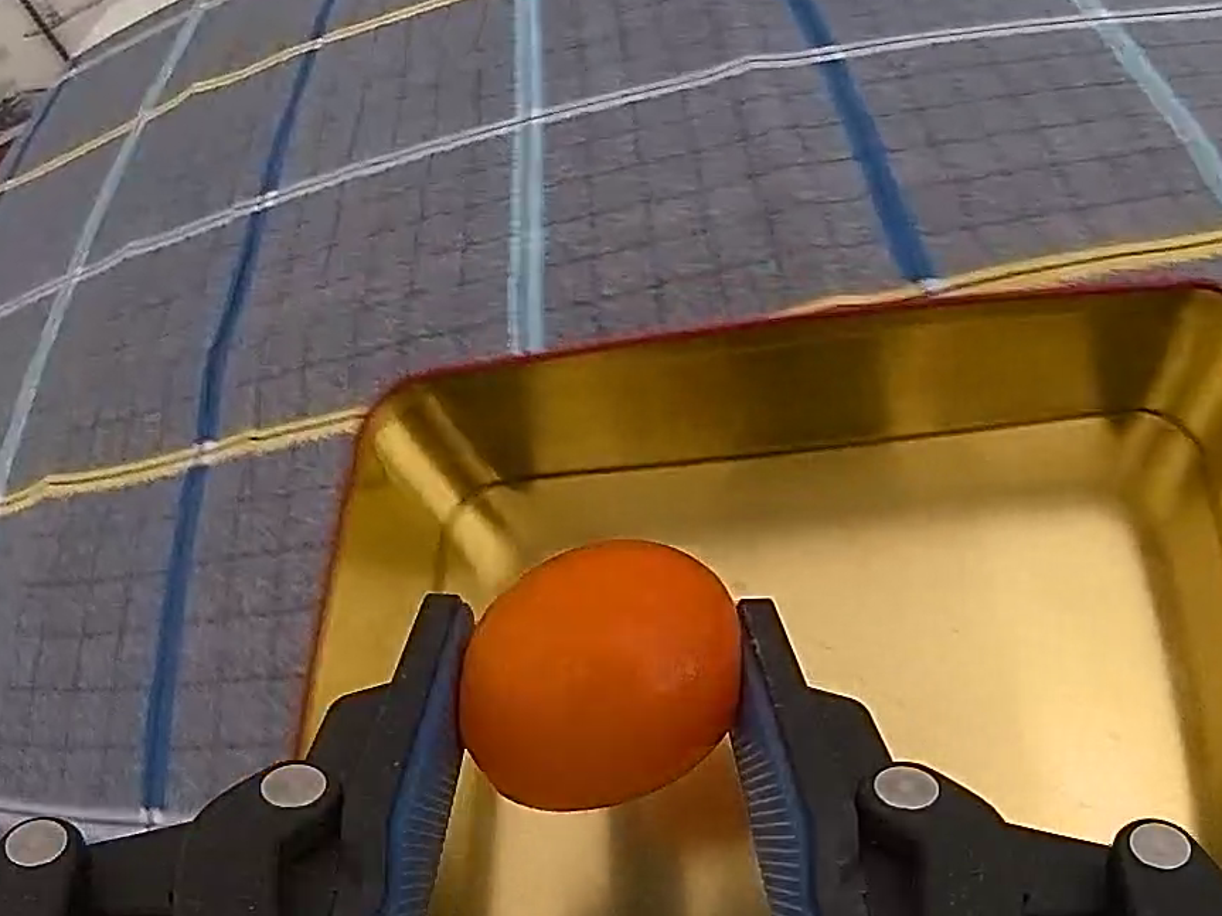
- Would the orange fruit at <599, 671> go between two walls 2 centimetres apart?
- No
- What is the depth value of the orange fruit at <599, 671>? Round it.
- 10 centimetres
